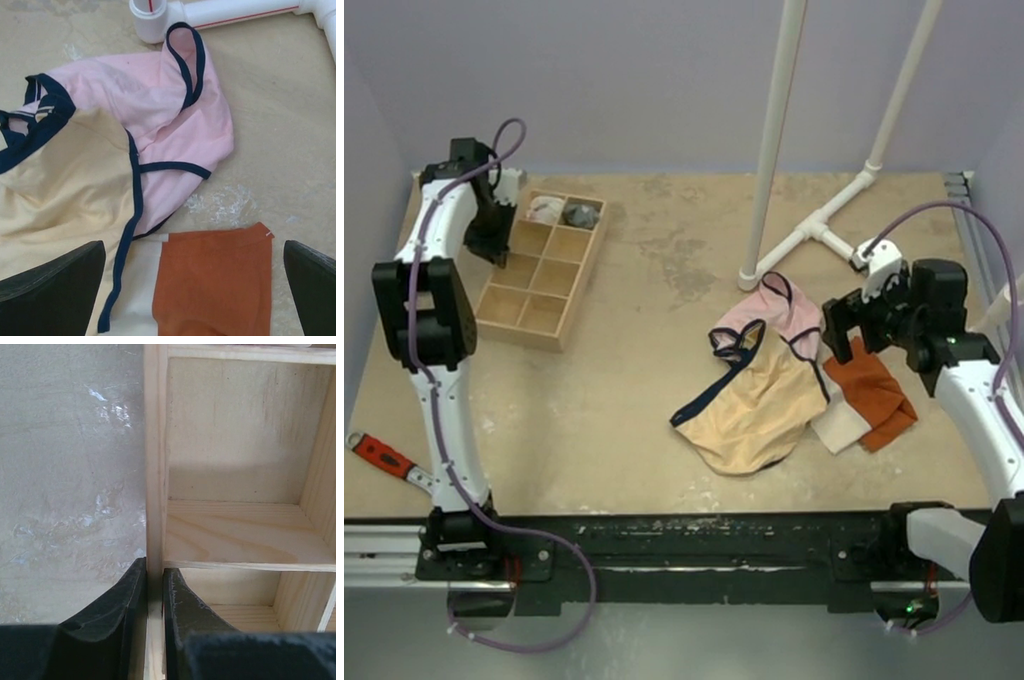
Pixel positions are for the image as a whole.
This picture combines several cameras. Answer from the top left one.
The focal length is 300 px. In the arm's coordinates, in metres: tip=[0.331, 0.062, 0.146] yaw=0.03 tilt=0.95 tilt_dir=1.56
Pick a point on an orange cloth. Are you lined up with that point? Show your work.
Orange cloth: pixel (214, 280)
Spot straight below the gripper: (186, 243)
Offset right in the picture ≈ 0.024 m
Offset up in the picture ≈ -0.032 m
Picture right, in the arm's axes = (cos(yaw), sin(yaw)) = (cos(0.03), sin(0.03)) = (1.000, 0.030)
Picture up, in the arm's axes = (-sin(yaw), cos(yaw)) = (-0.030, 1.000)
Move = offset right × picture right + offset up × picture up = 0.024 × (1.000, 0.030) + (-0.032) × (-0.030, 1.000) = (0.025, -0.031) m
New position = tip + move = (0.331, 0.062) + (0.025, -0.031) = (0.356, 0.031) m
Distance to move = √(0.025² + (-0.031)²) = 0.040 m
Lined up (within 0.02 m)? 0.040 ≥ 0.02, so no
